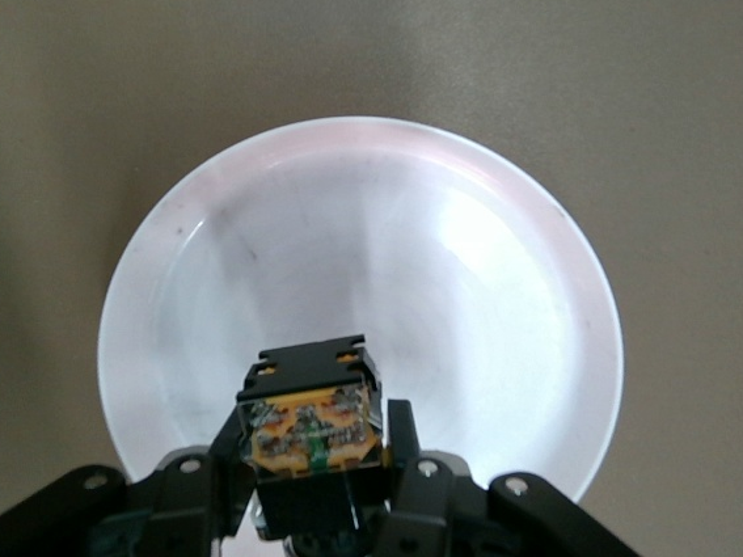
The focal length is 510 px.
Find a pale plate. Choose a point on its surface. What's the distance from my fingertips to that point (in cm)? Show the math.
Where the fingertips would meet: pixel (327, 429), depth ≈ 16.4 cm
Pale plate: pixel (391, 230), depth ≈ 18.0 cm
Ahead = object depth - fingertip depth = 18.0 - 16.4 = 1.6 cm
Right of the fingertips ≈ 2.2 cm
Down from the fingertips ≈ -6.5 cm
Distance = √(ahead² + right² + down²) = √(1.6² + 2.2² + (-6.5)²) = 7.0 cm
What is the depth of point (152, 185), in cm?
18.4
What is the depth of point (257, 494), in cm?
13.2
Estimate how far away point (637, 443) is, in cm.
20.2
